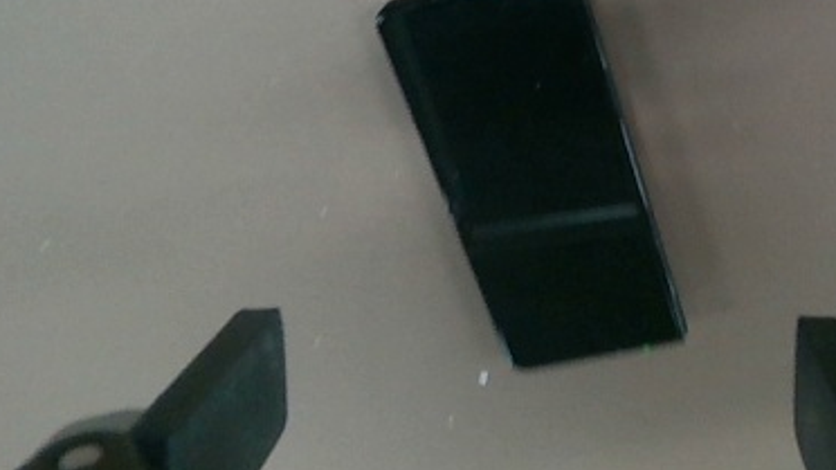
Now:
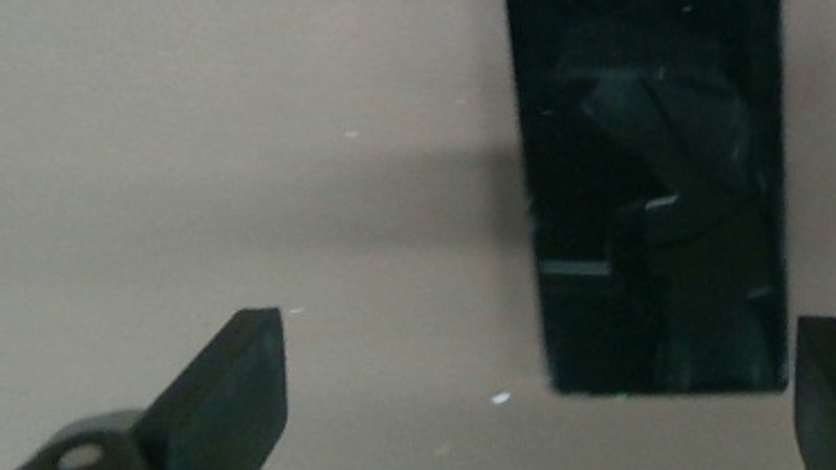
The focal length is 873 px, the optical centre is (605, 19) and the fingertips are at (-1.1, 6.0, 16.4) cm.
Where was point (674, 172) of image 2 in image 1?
[562, 198]
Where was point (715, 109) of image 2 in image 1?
[579, 151]
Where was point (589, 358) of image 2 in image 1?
[541, 341]
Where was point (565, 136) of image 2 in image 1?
[472, 187]
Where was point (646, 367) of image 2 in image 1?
[585, 339]
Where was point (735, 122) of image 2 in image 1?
[597, 157]
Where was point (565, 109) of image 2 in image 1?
[469, 169]
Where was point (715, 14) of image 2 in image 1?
[561, 85]
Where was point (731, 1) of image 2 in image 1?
[570, 74]
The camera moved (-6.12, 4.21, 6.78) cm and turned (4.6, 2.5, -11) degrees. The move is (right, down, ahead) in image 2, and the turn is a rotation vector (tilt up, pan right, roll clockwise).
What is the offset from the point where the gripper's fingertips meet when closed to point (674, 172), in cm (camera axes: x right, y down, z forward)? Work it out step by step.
Same point in image 1: (562, 198)
Lens distortion: small
With the camera's turn undone = (562, 198) rotated by (-4.6, -2.5, 11) degrees = (482, 257)
Shift in x = 482 - 674 = -192 px
Pixels from centre = 482 - 605 = -123 px
Depth = (focal length * move right - pixels from centre * move ahead) / shift = (873 * (-6.12) - (-123) * 6.78) / (-192) = (-5342.76 - (-833.94)) / (-192) = -4508.82 / (-192) = 23.5 cm
Right of the camera = (x - centre x) * depth / focal length = (674 - 605) * 23.5 / 873 = 1.9 cm
Down from the camera = (y - centre y) * depth / focal length = (172 - 19) * 23.5 / 873 = 4.1 cm
From the fingertips = (right, down, depth) - fingertips = (1.9, 4.1, 23.5) - (-1.1, 6.0, 16.4) = (3.0, -1.9, 7.1) cm
Between the fingers? no
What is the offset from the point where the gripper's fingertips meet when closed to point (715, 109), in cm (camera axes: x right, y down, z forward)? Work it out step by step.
Same point in image 1: (579, 151)
Lens distortion: small
With the camera's turn undone = (579, 151) rotated by (-4.6, -2.5, 11) degrees = (508, 213)
Shift in x = 508 - 715 = -207 px
Pixels from centre = 508 - 605 = -97 px
Depth = (focal length * move right - pixels from centre * move ahead) / shift = (873 * (-6.12) - (-97) * 6.78) / (-207) = (-5342.76 - (-657.66)) / (-207) = -4685.1 / (-207) = 22.6 cm
Right of the camera = (x - centre x) * depth / focal length = (715 - 605) * 22.6 / 873 = 2.8 cm
Down from the camera = (y - centre y) * depth / focal length = (109 - 19) * 22.6 / 873 = 2.3 cm
From the fingertips = (right, down, depth) - fingertips = (2.8, 2.3, 22.6) - (-1.1, 6.0, 16.4) = (3.9, -3.7, 6.2) cm
Between the fingers? no
